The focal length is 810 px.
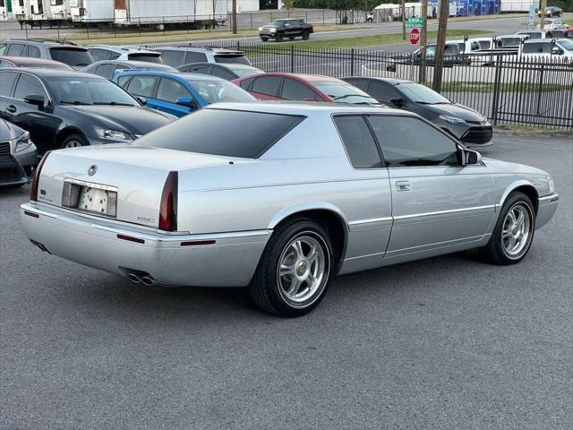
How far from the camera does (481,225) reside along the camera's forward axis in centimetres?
708

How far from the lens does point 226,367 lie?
4727 mm

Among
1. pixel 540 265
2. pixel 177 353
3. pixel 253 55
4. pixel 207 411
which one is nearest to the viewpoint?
pixel 207 411

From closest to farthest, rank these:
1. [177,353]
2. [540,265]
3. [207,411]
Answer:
[207,411] < [177,353] < [540,265]

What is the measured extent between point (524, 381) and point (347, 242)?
168 centimetres

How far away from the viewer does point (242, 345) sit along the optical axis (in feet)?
16.8

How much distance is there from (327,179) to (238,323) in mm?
1195

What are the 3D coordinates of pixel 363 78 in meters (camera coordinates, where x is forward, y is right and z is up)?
(17.89, 1.68, 3.00)

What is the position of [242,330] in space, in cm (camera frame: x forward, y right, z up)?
(538, -29, -76)

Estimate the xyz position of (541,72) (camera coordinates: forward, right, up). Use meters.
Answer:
(21.05, 6.59, 3.69)

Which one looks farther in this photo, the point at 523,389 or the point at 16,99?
the point at 16,99

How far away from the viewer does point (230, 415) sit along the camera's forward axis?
411 centimetres

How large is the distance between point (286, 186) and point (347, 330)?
1057 mm

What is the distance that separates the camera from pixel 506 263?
757 cm

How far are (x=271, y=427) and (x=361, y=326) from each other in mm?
1736

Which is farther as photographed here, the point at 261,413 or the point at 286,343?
the point at 286,343

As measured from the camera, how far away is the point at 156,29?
196ft

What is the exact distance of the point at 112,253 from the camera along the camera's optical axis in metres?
5.14

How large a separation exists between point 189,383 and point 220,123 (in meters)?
2.38

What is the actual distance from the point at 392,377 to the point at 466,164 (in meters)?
2.79

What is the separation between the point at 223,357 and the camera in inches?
192

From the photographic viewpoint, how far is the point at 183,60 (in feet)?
78.9
